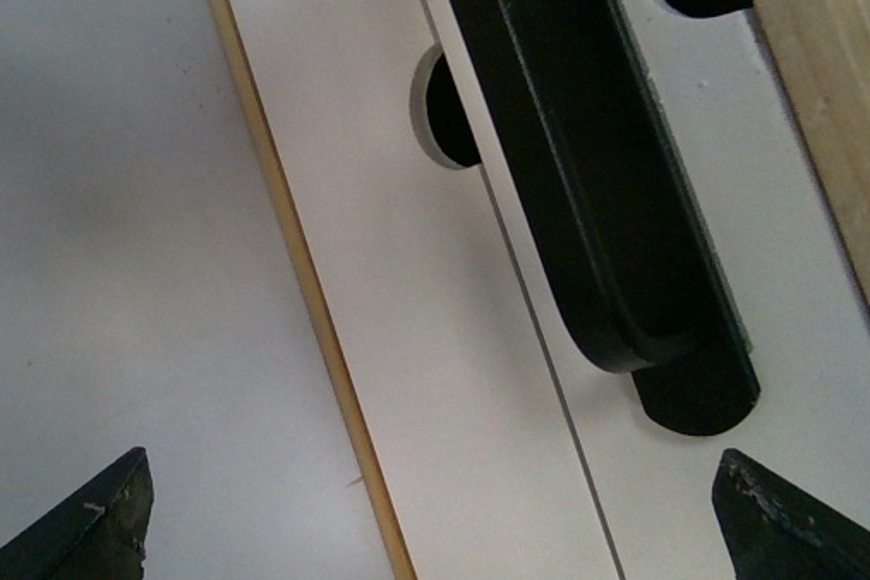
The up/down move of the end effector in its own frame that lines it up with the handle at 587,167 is 2 cm up.
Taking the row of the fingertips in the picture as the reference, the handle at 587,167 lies above it.
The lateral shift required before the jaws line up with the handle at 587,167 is 4 cm to the right.
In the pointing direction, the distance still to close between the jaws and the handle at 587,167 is 7 cm.
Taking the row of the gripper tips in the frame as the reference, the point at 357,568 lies below it.
